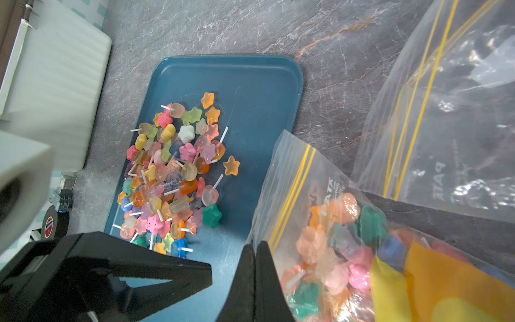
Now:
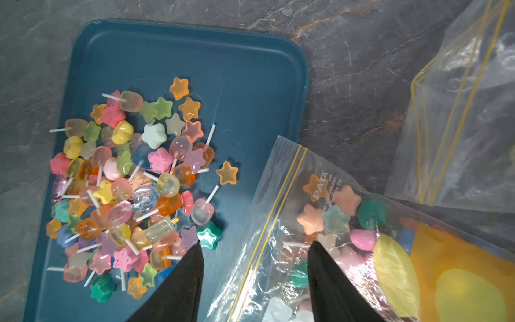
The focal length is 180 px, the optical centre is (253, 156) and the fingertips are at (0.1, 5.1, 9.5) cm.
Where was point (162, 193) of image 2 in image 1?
[185, 177]
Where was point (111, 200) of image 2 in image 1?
[153, 179]
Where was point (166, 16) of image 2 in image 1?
[208, 50]
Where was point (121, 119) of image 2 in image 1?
[168, 122]
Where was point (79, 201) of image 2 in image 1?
[136, 179]
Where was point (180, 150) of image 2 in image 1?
[201, 145]
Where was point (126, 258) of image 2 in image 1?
[154, 223]
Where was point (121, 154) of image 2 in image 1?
[164, 147]
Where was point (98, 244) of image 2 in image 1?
[142, 212]
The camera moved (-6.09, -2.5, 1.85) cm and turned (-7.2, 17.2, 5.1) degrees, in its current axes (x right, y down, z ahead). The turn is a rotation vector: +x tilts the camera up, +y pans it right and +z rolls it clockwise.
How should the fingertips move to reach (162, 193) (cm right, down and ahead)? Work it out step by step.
Match in image 1: (185, 177)
Lens distortion: small
With the camera's turn undone = (185, 177) rotated by (7.2, -17.2, -5.1) degrees = (116, 166)
Shift in x = 116 - 162 = -46 px
Pixels from centre = 116 - 253 = -137 px
Depth = (focal length · move right - pixels from centre · move ahead) / shift = (180 · (-6.09) - (-137) · 1.85) / (-46) = (-1096.2 - (-253.45)) / (-46) = -842.75 / (-46) = 18.3 cm
Right of the camera ≈ -9.2 cm
Down from the camera ≈ 3.6 cm
From the fingertips = (right, down, depth) - fingertips = (-9.2, 3.6, 18.3) - (0.1, 5.1, 9.5) = (-9.3, -1.5, 8.8) cm
Is that point where the fingertips would close? no
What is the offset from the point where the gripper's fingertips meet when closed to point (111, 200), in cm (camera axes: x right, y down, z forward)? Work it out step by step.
Match in image 1: (153, 179)
Lens distortion: small
With the camera's turn undone = (153, 179) rotated by (7.2, -17.2, -5.1) degrees = (70, 173)
Shift in x = 70 - 111 = -41 px
Pixels from centre = 70 - 253 = -183 px
Depth = (focal length · move right - pixels from centre · move ahead) / shift = (180 · (-6.09) - (-183) · 1.85) / (-41) = (-1096.2 - (-338.55)) / (-41) = -757.65 / (-41) = 18.5 cm
Right of the camera ≈ -14.6 cm
Down from the camera ≈ 4.3 cm
From the fingertips = (right, down, depth) - fingertips = (-14.6, 4.3, 18.5) - (0.1, 5.1, 9.5) = (-14.7, -0.8, 9.0) cm
Is that point where the fingertips would close? no
